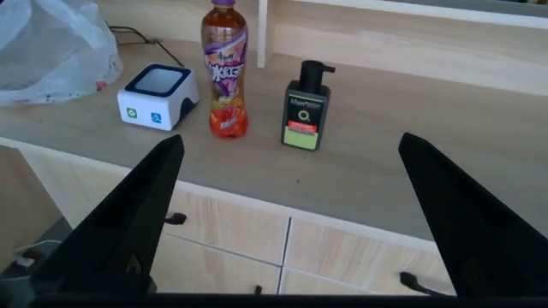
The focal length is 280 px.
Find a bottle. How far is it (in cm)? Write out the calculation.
Position in the image: (226, 77)
Opposite edges: (207, 69), (244, 69)
Apparent span = 244 - 207 = 37 px
Real span ≈ 5.0 cm
Distance = focal length · real span / apparent span = 280 · 5.0 / 37 = 37.8 cm
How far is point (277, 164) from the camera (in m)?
0.416
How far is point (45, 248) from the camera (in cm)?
124.1
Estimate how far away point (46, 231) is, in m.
1.323
